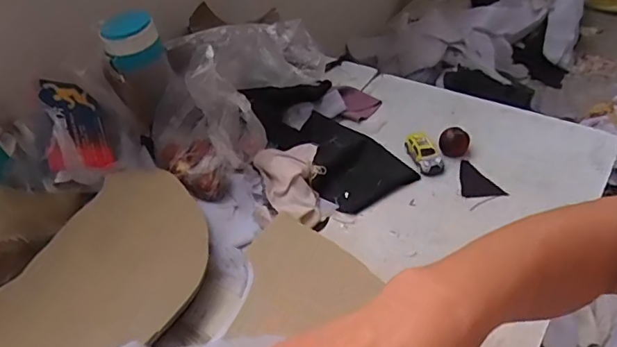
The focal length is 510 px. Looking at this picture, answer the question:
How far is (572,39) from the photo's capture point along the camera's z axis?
1414mm

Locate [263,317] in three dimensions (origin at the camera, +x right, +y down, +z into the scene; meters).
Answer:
(-0.036, 0.115, 0.404)

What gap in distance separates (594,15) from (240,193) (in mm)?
1437

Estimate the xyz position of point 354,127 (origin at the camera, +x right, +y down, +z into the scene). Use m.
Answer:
(0.062, -0.062, 0.682)

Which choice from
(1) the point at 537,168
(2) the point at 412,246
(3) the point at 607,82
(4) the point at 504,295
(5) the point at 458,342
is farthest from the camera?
(3) the point at 607,82

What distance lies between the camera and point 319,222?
0.574 metres

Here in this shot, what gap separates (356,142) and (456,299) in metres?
0.434

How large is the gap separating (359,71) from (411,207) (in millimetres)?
291

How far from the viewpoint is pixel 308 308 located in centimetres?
40.9

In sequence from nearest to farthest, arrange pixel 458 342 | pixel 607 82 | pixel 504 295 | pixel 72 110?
pixel 458 342 → pixel 504 295 → pixel 72 110 → pixel 607 82

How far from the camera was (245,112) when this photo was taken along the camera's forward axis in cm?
59.9

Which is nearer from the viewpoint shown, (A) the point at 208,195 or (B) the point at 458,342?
(B) the point at 458,342

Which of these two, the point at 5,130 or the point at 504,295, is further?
the point at 5,130

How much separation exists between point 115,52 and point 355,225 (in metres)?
0.337

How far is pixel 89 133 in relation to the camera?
2.160ft

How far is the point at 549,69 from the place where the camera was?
1.410 meters

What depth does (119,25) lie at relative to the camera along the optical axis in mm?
579

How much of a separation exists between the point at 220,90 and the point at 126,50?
0.116 meters

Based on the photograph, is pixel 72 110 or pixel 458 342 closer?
pixel 458 342

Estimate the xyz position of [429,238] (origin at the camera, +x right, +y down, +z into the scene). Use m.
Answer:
(0.128, 0.069, 0.539)

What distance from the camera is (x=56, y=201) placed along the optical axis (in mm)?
568

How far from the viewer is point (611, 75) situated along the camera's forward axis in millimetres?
1374

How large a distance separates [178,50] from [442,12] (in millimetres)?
887
